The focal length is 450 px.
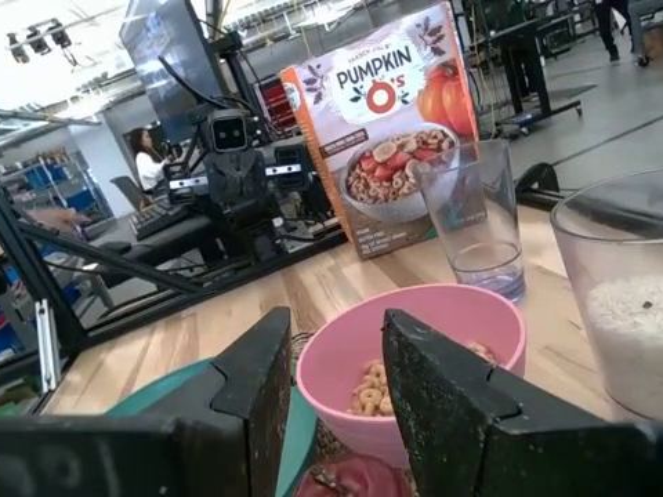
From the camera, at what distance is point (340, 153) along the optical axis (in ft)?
2.122

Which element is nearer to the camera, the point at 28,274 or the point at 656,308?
the point at 656,308

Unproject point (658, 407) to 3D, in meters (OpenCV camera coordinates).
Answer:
(0.164, 0.080, 0.234)

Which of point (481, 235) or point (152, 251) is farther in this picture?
point (152, 251)

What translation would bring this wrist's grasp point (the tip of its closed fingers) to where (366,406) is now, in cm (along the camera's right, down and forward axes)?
(2.3, 9.6, 21.7)

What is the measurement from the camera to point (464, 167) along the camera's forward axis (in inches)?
16.25

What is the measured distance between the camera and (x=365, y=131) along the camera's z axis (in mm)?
637

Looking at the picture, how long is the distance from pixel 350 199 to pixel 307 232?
0.214 meters

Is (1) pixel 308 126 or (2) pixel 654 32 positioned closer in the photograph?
(1) pixel 308 126

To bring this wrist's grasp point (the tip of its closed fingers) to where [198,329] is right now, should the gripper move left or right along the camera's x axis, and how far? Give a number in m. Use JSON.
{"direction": "left", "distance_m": 0.202}

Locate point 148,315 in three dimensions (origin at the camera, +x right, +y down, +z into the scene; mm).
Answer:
(-324, 119, 764)

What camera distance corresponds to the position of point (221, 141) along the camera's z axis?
0.584 metres

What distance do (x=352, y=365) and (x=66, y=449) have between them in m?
0.348

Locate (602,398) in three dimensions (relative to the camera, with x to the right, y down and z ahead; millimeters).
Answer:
(180, 100, 309)

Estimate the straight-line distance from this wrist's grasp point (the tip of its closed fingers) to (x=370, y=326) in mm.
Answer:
289

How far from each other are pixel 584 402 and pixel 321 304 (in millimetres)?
337

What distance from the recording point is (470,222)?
43.6 centimetres

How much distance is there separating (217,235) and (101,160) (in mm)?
4276

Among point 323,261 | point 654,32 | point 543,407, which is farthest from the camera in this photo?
point 654,32

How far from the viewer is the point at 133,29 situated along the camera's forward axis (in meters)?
1.585

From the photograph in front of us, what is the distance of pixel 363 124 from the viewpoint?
634 millimetres

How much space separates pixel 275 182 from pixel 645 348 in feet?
1.534

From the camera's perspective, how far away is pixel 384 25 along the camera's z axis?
0.587 meters

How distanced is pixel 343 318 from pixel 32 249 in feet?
1.904

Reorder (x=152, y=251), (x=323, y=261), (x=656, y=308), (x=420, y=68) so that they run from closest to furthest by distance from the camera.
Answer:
(x=656, y=308) → (x=420, y=68) → (x=323, y=261) → (x=152, y=251)

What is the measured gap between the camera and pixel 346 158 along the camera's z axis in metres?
0.649

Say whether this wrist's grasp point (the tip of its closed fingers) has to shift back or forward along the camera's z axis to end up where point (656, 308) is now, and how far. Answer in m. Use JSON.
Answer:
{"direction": "forward", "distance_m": 0.099}
